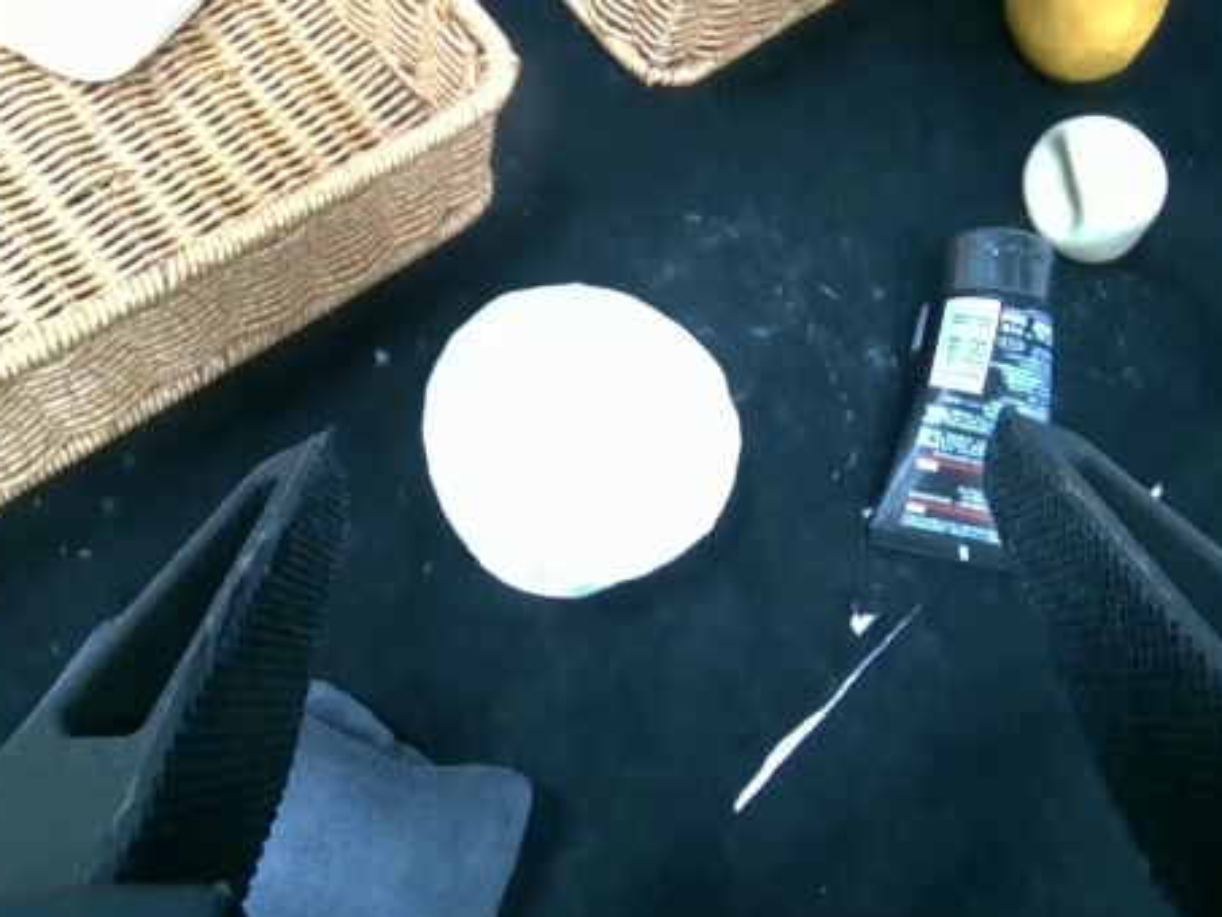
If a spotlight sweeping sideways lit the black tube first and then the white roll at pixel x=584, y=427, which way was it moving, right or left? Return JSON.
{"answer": "left"}
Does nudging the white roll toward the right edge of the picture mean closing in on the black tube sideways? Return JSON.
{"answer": "yes"}
